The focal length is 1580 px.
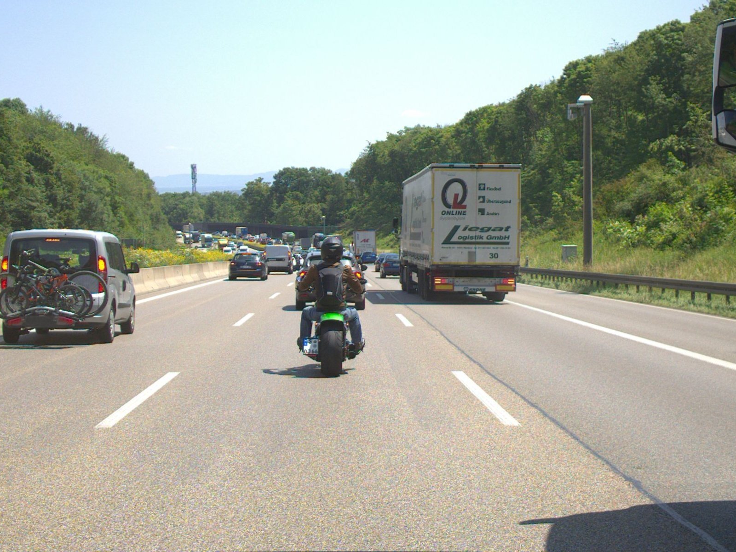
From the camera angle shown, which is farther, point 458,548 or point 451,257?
point 451,257

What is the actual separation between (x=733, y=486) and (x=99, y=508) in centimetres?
411

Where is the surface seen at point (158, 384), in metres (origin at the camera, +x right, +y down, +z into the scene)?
(-2.37, 1.22, 17.79)

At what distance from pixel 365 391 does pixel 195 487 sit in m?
6.96

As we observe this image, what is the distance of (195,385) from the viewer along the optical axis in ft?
58.1

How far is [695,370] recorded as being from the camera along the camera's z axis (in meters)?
20.5

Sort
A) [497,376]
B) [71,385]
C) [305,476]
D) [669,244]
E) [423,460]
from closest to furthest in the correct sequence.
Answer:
1. [305,476]
2. [423,460]
3. [71,385]
4. [497,376]
5. [669,244]

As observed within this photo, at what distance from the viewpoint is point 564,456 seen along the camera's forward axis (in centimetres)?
1176

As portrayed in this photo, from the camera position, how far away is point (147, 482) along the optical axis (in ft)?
33.9

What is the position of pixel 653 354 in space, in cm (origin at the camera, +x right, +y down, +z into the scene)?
(429, 117, 2372)

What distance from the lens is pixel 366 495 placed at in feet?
32.2

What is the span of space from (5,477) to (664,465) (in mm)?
4712

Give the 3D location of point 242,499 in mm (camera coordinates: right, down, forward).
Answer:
(-770, 1359, 9642)

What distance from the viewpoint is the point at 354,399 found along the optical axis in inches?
637

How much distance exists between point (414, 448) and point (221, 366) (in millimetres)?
8351

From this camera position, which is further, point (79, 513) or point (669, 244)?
point (669, 244)

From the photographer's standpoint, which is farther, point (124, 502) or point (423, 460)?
point (423, 460)

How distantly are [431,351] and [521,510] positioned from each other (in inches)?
577

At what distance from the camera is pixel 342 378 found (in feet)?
58.7

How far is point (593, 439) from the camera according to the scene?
1289 cm

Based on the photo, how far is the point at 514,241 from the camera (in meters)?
44.3

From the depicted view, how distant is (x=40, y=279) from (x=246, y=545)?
16393mm

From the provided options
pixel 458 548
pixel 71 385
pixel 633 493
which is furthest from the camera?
pixel 71 385
